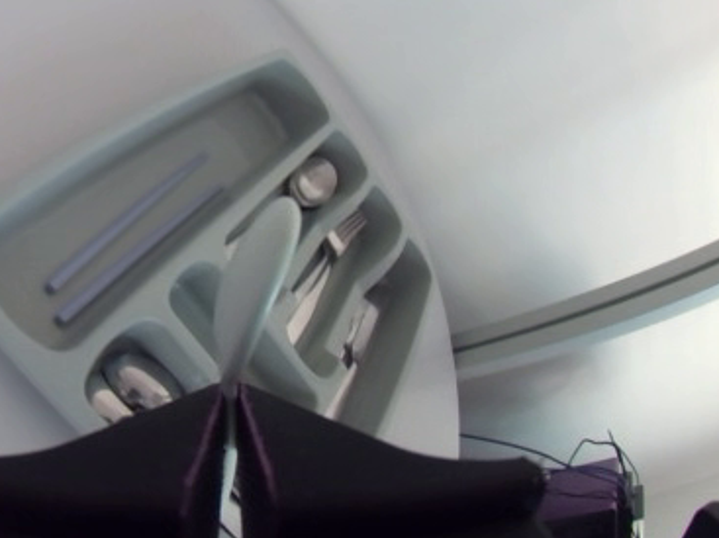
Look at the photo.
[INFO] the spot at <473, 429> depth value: 119 cm.
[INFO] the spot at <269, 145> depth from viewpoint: 40 cm.
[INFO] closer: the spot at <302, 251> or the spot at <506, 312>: The spot at <302, 251>.
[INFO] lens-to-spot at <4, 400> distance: 16 cm.
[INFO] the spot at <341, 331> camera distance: 37 cm.
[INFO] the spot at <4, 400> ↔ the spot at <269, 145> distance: 32 cm.
